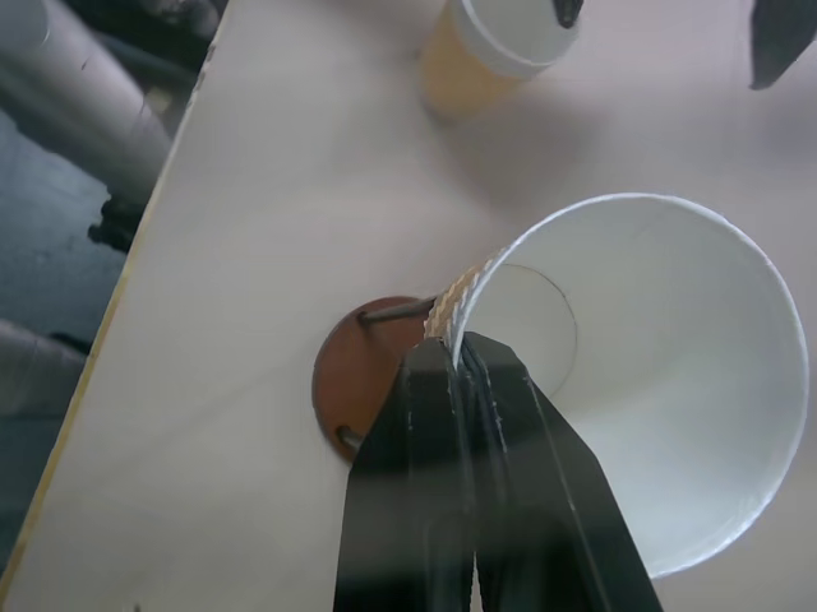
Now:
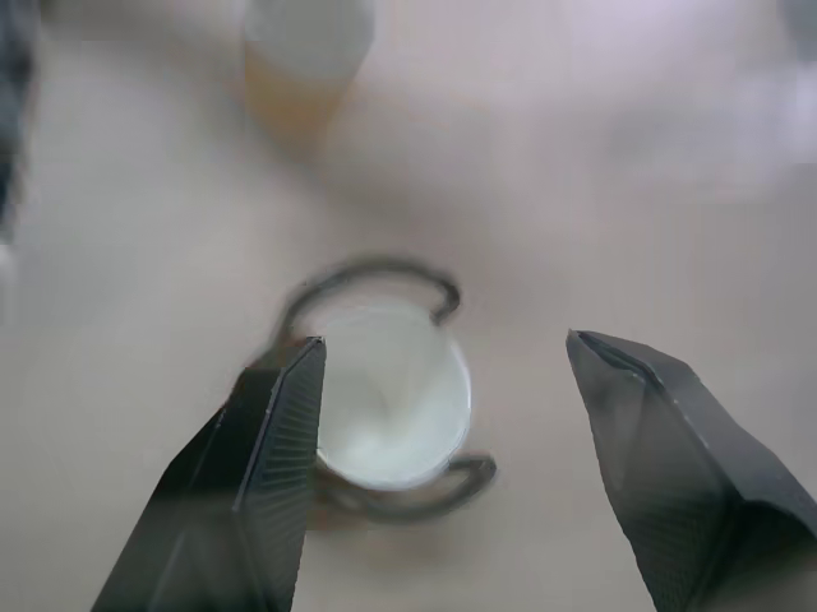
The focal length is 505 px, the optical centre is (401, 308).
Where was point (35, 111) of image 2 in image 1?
[220, 28]
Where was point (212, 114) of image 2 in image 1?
[373, 73]
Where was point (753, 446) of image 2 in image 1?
on the gripper
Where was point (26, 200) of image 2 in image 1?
[193, 111]
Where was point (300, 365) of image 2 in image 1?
on the gripper
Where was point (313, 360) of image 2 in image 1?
on the gripper
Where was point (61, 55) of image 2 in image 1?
out of view
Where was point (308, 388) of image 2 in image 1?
on the gripper
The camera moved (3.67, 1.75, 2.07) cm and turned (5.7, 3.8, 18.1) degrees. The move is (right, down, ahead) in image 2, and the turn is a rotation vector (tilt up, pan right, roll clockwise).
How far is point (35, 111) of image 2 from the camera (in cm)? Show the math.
Match in image 1: (220, 28)
Lens distortion: small
Corrected for the turn = (220, 28) rotated by (-5.7, -3.8, -18.1) degrees = (120, 155)
Disparity in x = 120 − 35 = 85 px
Pixels from centre = 120 − 401 = -281 px
Depth = (focal length × move right − pixels from centre × move ahead) ÷ disparity = (505 × 3.67 − (-281) × 2.07) ÷ 85 = (1853.35 − (-581.67)) ÷ 85 = 2435.02 ÷ 85 = 28.6 cm
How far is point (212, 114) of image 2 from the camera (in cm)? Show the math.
Match in image 1: (373, 73)
Lens distortion: small
Corrected for the turn = (373, 73) rotated by (-5.7, -3.8, -18.1) degrees = (279, 153)
Disparity in x = 279 − 212 = 67 px
Pixels from centre = 279 − 401 = -122 px
Depth = (focal length × move right − pixels from centre × move ahead) ÷ disparity = (505 × 3.67 − (-122) × 2.07) ÷ 67 = (1853.35 − (-252.54)) ÷ 67 = 2105.89 ÷ 67 = 31.4 cm
